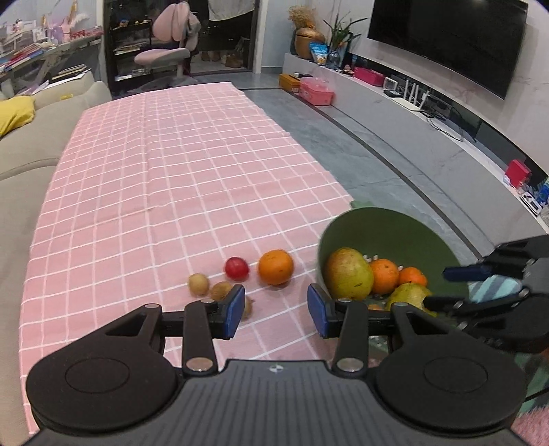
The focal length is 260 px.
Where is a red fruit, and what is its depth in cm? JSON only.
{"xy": [237, 270], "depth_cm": 30.2}
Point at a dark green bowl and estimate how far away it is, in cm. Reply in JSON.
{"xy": [393, 236], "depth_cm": 33.0}
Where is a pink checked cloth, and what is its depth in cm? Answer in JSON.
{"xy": [170, 183], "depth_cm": 43.0}
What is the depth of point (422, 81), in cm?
138.4
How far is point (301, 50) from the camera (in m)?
2.147
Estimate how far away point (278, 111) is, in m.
1.798
